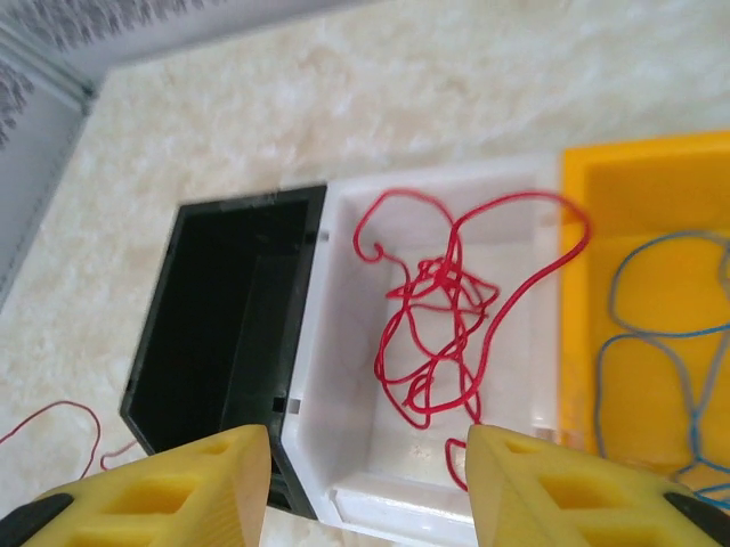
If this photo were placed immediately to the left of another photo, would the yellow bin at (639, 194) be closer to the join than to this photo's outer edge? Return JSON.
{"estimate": "yes"}
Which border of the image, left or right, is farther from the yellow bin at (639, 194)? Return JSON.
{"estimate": "left"}
